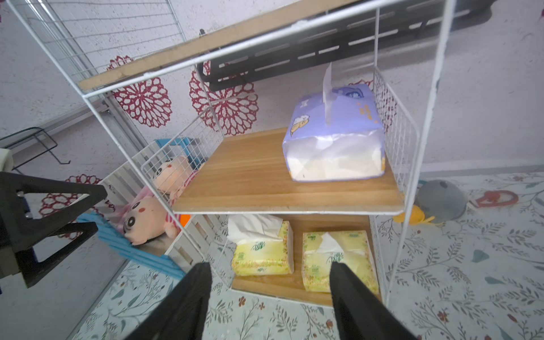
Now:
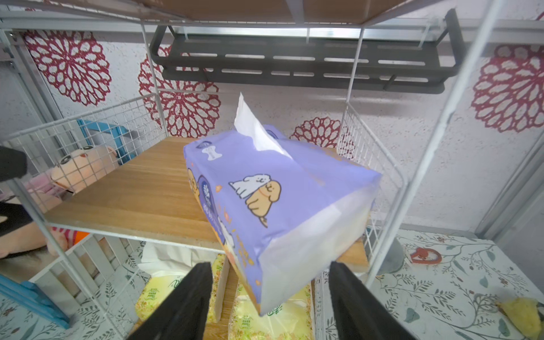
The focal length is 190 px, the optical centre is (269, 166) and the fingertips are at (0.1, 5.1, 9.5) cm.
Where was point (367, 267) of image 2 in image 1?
[403, 206]
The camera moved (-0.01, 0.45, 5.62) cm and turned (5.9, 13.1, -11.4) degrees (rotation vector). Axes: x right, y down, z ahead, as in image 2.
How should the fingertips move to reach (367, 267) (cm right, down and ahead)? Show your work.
Match in image 1: (403, 206)
Lens distortion: small
Without the rotation = (403, 206) rotated by (-5.9, -13.1, 11.4) degrees = (338, 241)
Disparity in x = 338 − 367 = -29 px
Pixels from centre = 338 − 269 = 69 px
Depth = (focal length × move right − pixels from centre × move ahead) ÷ disparity = (190 × (-0.01) − 69 × 5.62) ÷ (-29) = (-1.9 − 387.78) ÷ (-29) = -389.68 ÷ (-29) = 13.4 cm
Right of the camera ≈ 6.9 cm
Down from the camera ≈ 6.7 cm
Offset = (right, down, depth) − fingertips = (6.9, 6.7, 13.4) − (0.1, 5.1, 9.5) = (6.8, 1.6, 3.9) cm
Is that point where the fingertips would close? no
